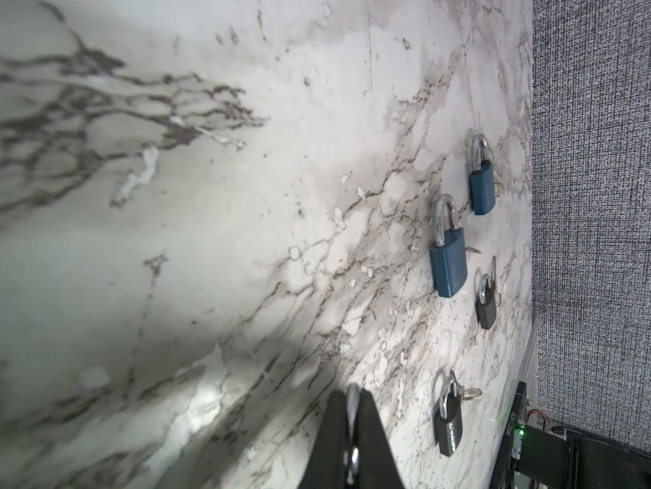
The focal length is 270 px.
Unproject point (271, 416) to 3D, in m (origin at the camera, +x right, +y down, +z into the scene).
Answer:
(-0.018, 0.056, 0.096)

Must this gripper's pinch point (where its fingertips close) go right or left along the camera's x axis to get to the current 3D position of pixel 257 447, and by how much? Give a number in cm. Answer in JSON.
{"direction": "left", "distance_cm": 3.0}

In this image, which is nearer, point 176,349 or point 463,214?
point 176,349

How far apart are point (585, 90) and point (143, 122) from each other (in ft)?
2.17

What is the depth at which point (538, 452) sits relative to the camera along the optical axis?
13.68 inches

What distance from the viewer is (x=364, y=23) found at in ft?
0.41

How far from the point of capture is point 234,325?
0.09 meters

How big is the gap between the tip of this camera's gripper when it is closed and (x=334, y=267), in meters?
0.05

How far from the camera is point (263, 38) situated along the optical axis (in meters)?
0.09

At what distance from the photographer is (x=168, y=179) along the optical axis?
0.07m

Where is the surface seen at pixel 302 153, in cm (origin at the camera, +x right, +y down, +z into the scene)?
(-0.8, -3.1, 10.2)

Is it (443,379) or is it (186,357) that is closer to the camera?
(186,357)

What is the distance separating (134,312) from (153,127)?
0.137 feet

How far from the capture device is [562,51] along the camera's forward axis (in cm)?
45.2

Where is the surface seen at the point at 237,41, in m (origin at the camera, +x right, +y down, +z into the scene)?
(-0.025, -0.056, 0.085)

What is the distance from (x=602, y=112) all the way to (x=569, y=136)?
0.05m

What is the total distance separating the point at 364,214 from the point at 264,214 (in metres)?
0.05

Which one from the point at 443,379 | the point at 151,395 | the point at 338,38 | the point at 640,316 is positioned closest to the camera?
the point at 151,395

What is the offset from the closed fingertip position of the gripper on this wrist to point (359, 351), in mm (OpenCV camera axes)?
(9, -5, 37)

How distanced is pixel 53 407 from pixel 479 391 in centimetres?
30.4

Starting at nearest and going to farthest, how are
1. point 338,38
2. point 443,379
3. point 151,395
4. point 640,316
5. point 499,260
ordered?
point 151,395, point 338,38, point 443,379, point 499,260, point 640,316

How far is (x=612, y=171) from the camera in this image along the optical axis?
1.454 feet

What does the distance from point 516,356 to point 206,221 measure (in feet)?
1.71

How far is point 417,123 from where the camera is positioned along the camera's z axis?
6.41 inches

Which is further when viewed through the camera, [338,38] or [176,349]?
[338,38]

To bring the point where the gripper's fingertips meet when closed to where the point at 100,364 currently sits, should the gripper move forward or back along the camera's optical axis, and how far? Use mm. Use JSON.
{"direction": "back", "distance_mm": 28}

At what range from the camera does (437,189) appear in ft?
0.61
